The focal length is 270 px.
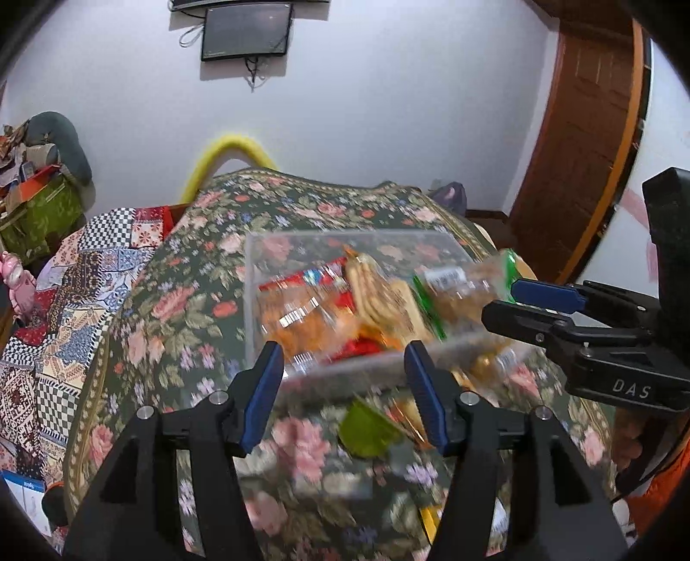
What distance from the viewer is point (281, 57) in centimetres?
89.2

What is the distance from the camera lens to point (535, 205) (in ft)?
5.447

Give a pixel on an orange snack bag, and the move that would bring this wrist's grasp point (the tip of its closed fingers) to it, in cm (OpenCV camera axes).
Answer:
(302, 324), offset (-2.7, -0.6, 3.2)

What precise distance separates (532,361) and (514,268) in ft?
0.507

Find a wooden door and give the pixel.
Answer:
[582, 130]

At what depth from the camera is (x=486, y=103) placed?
1.299 m

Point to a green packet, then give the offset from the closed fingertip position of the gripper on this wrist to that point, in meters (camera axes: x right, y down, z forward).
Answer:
[367, 432], offset (0.016, 0.077, 0.039)

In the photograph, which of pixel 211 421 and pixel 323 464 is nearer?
pixel 211 421

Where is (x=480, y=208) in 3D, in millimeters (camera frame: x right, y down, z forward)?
(1123, -587, 1952)

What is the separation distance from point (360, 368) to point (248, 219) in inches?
12.94

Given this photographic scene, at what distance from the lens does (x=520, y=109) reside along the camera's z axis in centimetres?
136.2

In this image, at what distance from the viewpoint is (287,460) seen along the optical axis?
0.175 meters

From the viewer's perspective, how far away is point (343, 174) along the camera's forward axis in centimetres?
144.2

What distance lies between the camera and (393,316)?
8.51 inches

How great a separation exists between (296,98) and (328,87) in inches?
6.71

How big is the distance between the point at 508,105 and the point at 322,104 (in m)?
1.352

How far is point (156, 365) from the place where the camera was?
20.4 cm

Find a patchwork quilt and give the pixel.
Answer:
(65, 294)

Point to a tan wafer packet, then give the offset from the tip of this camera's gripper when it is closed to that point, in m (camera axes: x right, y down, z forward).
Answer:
[380, 298], offset (0.028, -0.019, 0.085)

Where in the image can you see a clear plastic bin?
(259,268)

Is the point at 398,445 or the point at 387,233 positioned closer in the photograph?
the point at 398,445

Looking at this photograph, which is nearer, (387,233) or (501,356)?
(501,356)

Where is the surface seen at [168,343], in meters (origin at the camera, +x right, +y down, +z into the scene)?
(-0.183, 0.066, 0.223)
